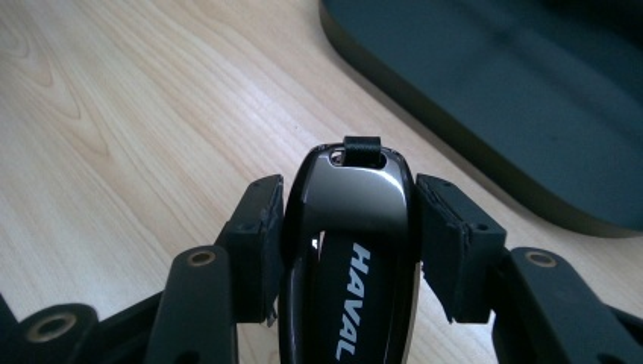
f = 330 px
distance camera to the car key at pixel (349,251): 81 millimeters
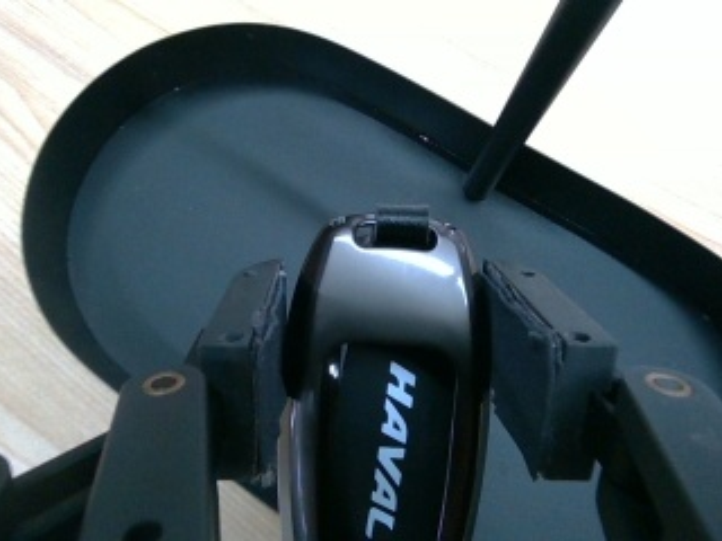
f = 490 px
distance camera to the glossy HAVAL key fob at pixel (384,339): 83 millimeters
